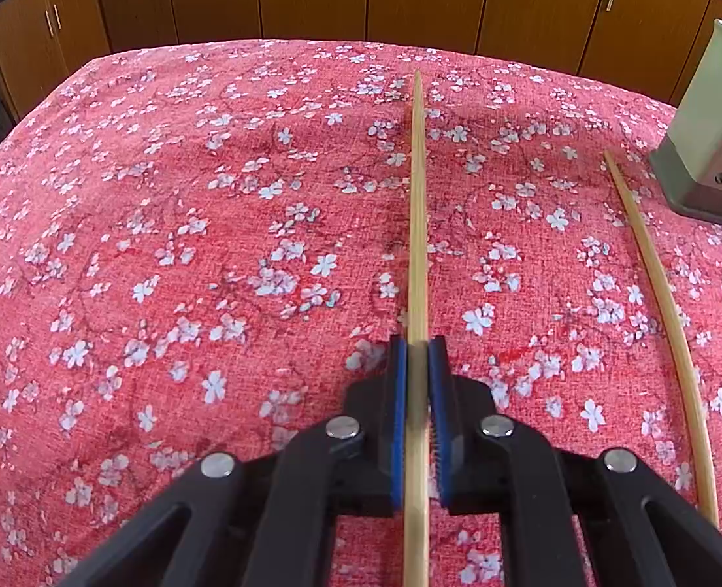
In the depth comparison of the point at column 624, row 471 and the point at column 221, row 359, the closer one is the point at column 624, row 471.
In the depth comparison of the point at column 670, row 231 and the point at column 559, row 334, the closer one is the point at column 559, row 334.
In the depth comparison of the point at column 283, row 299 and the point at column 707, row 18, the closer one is the point at column 283, row 299.
